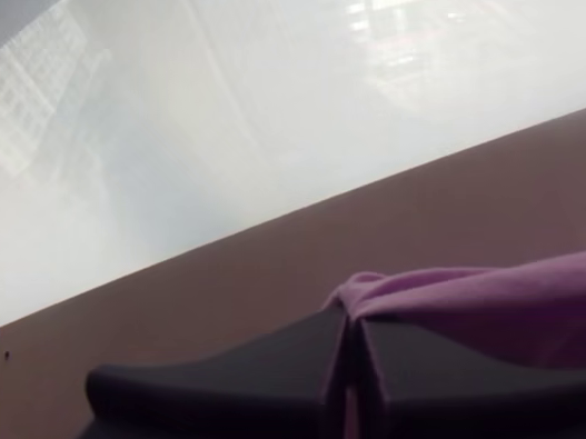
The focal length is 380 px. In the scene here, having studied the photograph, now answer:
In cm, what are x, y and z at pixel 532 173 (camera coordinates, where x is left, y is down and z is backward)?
(-12.6, -2.4, -17.5)

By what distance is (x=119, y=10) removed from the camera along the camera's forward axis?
0.723ft

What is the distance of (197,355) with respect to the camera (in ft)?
0.597

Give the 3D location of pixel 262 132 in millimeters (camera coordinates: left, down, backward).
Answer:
(27, -74, -324)

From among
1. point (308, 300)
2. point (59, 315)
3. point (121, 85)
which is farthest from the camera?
point (121, 85)

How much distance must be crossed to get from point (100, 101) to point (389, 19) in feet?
0.776

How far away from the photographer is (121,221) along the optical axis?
370 millimetres

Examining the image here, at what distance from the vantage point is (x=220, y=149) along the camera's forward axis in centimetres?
33.0

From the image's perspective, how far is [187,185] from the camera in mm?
352

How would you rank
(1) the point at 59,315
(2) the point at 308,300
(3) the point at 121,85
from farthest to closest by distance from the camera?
1. (3) the point at 121,85
2. (1) the point at 59,315
3. (2) the point at 308,300

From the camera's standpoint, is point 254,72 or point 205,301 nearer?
point 205,301

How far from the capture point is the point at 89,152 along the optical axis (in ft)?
0.997

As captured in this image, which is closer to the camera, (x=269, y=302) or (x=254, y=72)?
(x=269, y=302)

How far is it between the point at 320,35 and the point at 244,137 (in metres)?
0.109

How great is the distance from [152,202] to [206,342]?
0.700 feet

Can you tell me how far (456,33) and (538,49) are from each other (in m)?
0.090

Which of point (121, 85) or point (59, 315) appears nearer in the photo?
point (59, 315)

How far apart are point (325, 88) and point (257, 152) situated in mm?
83

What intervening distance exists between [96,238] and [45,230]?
6.3 cm

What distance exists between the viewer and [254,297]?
190 millimetres

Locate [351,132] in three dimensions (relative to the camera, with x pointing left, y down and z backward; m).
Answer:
(-0.051, -0.077, -0.332)

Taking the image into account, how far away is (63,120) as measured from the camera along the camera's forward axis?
0.273m

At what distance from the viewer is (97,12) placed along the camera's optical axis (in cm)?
21.7
